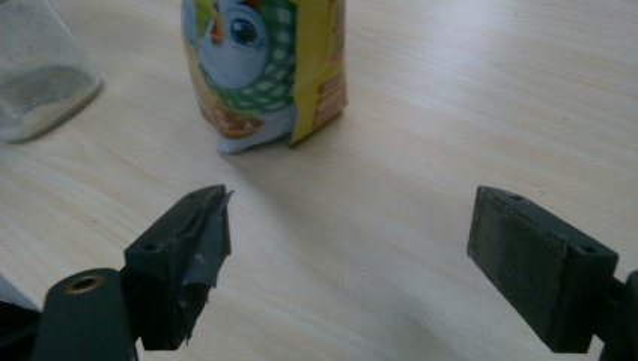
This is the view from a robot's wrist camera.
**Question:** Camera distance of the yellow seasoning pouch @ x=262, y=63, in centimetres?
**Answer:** 12.2 cm

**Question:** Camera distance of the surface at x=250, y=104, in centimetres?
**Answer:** 14.1 cm

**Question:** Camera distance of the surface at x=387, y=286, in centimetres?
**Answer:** 13.8 cm

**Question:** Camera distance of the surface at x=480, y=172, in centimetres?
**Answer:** 16.7 cm

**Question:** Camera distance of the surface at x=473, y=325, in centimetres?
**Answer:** 12.8 cm

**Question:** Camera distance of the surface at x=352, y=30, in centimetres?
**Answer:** 23.7 cm

